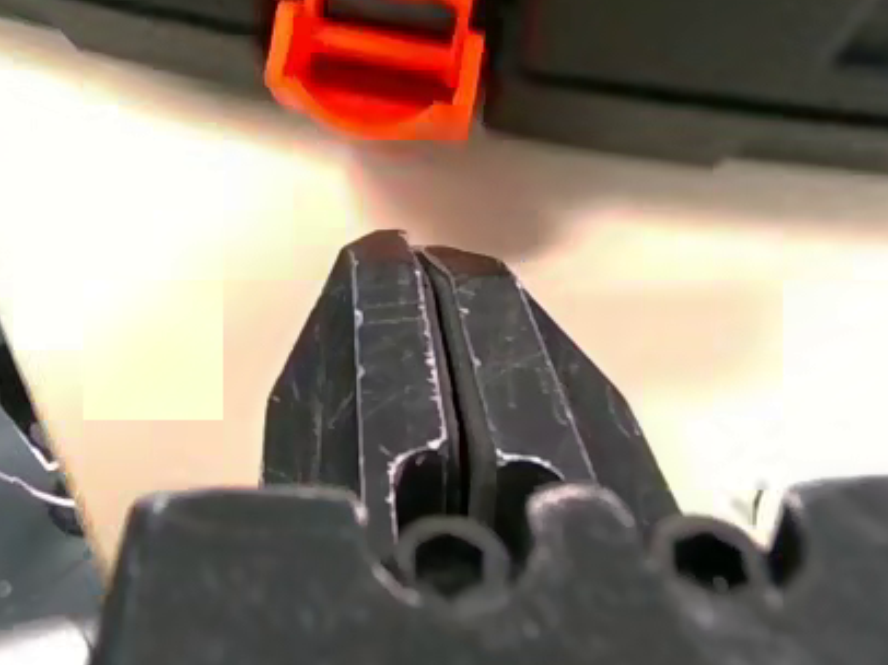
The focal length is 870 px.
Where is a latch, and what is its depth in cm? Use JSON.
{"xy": [375, 49], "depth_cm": 12.0}
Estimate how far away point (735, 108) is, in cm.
12.3
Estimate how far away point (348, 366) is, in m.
0.070
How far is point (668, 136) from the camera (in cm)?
13.7
